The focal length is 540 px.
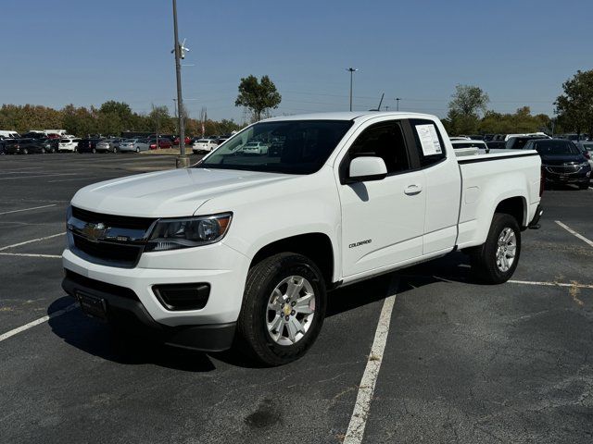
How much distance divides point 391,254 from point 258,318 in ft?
4.92

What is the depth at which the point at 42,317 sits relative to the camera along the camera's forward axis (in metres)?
5.01

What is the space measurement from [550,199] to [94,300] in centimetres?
1396

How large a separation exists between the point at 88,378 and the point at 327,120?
2845 millimetres

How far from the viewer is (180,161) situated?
80.1 ft

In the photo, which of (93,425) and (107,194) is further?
(107,194)

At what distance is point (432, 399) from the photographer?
341 centimetres

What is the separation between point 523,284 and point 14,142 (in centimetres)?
5240

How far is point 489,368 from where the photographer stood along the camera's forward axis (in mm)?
3861

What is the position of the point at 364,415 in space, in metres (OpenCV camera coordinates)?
(0.40, 1.15, 3.22)

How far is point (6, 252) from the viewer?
780 centimetres

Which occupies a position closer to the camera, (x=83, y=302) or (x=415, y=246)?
(x=83, y=302)

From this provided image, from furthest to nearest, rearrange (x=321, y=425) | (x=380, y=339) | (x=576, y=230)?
1. (x=576, y=230)
2. (x=380, y=339)
3. (x=321, y=425)

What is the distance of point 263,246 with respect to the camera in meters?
3.59

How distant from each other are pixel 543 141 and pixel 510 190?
45.5 ft

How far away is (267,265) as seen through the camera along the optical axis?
3.63 m

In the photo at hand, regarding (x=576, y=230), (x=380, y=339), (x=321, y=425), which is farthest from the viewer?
(x=576, y=230)

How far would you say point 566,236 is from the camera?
30.0 ft

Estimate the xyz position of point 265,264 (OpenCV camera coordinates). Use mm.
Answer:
(-209, 283, 3643)

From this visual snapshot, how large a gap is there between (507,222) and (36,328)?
15.8ft

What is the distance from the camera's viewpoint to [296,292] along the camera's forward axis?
3.89m

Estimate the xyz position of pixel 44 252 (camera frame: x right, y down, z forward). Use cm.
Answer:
(-361, 44, 776)
